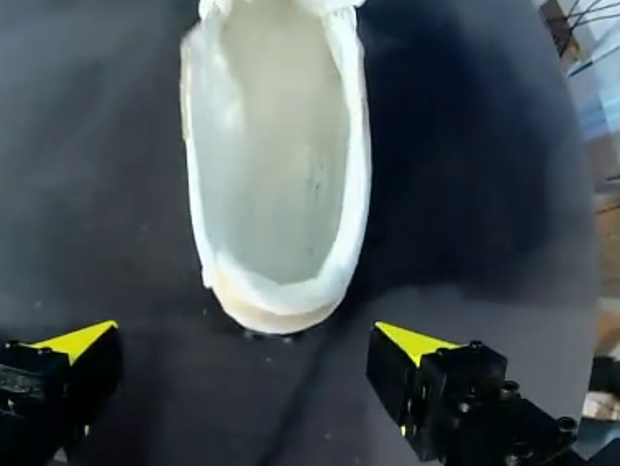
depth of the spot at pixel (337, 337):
24.6 cm
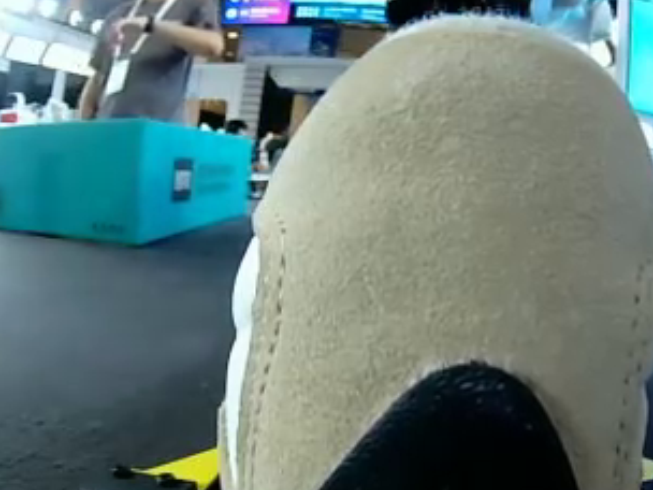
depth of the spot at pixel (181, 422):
16.9 cm
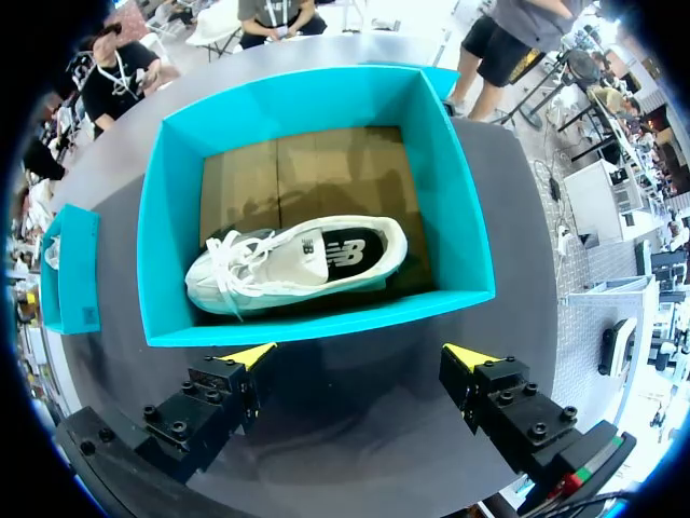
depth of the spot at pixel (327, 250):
27.2 cm
